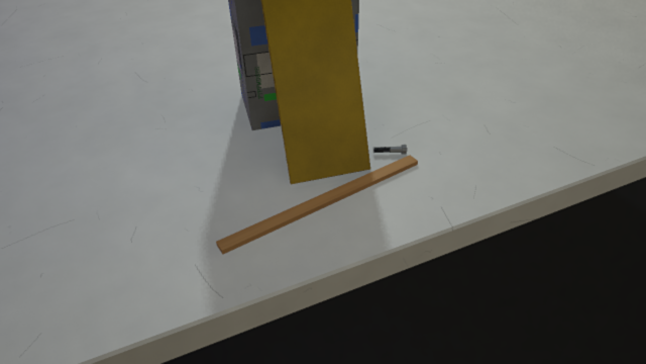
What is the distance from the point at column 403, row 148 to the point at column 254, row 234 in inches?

Around 6 inches

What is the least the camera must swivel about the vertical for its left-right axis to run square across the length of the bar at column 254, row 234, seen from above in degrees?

Around 57 deg

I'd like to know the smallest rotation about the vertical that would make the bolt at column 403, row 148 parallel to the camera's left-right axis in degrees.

Around 1 deg

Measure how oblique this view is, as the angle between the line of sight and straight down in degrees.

Around 50 deg

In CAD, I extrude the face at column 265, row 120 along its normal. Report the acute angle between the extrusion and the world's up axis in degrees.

Around 90 deg

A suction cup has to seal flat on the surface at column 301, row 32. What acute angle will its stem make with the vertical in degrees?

Around 63 deg

